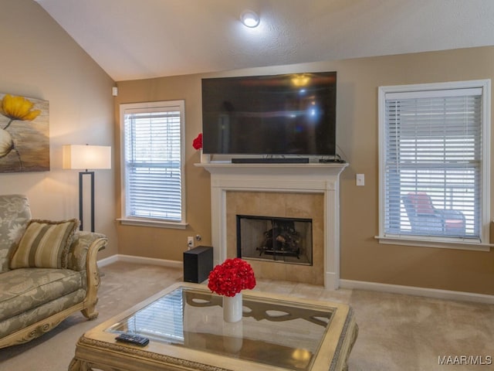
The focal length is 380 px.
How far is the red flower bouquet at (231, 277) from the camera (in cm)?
221.5
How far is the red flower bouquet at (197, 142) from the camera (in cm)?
437.5
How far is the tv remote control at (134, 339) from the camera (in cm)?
197.9
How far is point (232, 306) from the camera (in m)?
2.281
